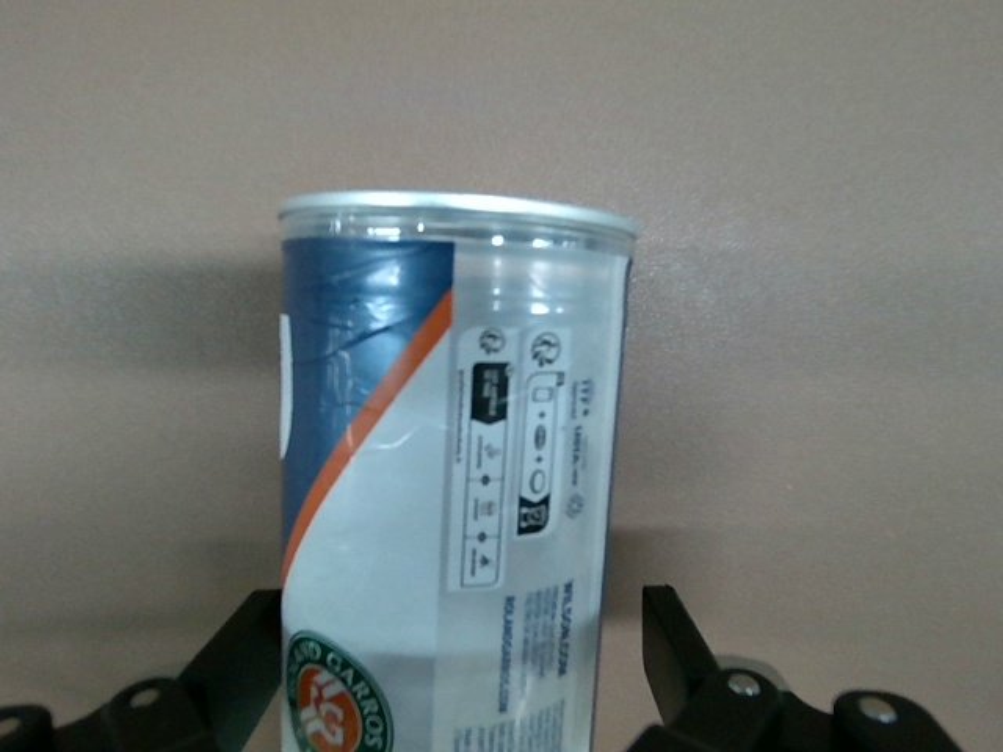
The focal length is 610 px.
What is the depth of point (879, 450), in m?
0.180
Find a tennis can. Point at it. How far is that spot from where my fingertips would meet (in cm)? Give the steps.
Where the fingertips would meet: pixel (465, 599), depth: about 16.4 cm
Tennis can: pixel (455, 472), depth: about 10.3 cm
Ahead = object depth - fingertip depth = 10.3 - 16.4 = -6.1 cm
Right of the fingertips: about 0.2 cm
Down from the fingertips: about -4.4 cm
Distance = sqrt(ahead^2 + right^2 + down^2) = sqrt((-6.1)^2 + 0.2^2 + (-4.4)^2) = 7.5 cm
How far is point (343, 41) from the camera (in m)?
0.162
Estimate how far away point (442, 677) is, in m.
0.107
